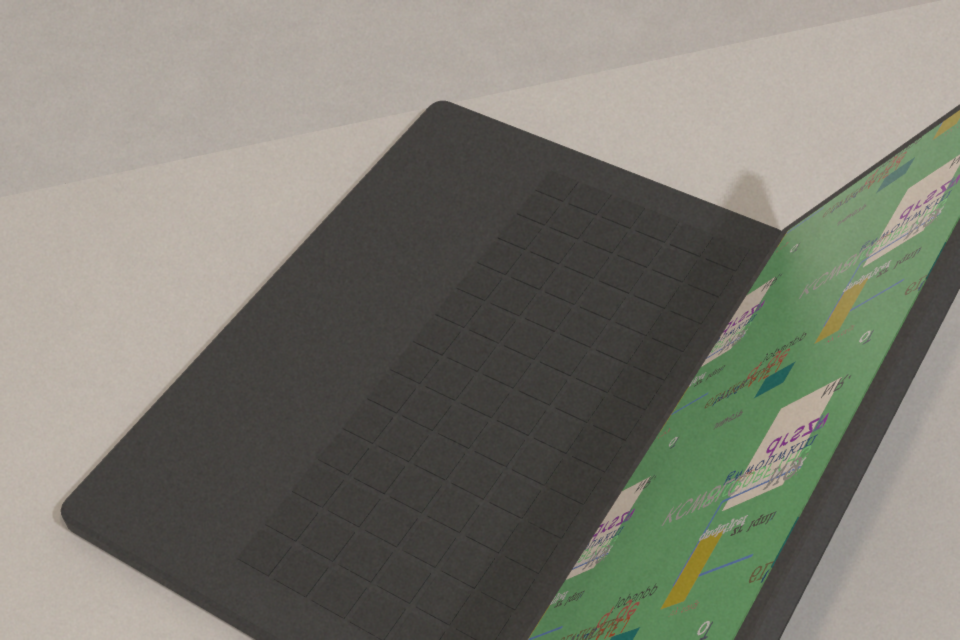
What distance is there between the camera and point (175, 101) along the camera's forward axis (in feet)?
6.354

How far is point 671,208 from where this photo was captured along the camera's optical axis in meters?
0.691

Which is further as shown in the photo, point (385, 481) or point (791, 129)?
point (791, 129)

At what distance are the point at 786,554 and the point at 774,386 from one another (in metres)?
0.128

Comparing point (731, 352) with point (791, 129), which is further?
point (791, 129)

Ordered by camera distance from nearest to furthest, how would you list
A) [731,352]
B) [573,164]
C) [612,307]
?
[731,352] < [612,307] < [573,164]

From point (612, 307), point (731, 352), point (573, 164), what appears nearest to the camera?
point (731, 352)

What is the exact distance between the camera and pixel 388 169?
716mm

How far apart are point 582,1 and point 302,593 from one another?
63.67 inches

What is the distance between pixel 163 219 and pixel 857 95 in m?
0.381

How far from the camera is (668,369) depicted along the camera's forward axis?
625mm

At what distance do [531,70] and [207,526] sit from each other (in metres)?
1.453

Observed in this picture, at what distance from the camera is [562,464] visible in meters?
0.595

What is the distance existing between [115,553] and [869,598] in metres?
0.314

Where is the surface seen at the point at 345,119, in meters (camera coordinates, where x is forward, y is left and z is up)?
(1.901, 0.186, 0.277)

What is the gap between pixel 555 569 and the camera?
563 millimetres

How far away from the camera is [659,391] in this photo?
2.029ft

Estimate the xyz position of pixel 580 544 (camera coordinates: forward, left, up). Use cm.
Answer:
(57.0, -4.2, -9.3)

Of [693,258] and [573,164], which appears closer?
[693,258]

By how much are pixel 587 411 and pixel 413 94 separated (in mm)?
1372

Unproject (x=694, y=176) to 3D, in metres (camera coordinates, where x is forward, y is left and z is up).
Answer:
(0.721, -0.112, 0.075)

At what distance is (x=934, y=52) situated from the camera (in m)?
0.778

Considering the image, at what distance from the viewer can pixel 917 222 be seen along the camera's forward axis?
0.503 m
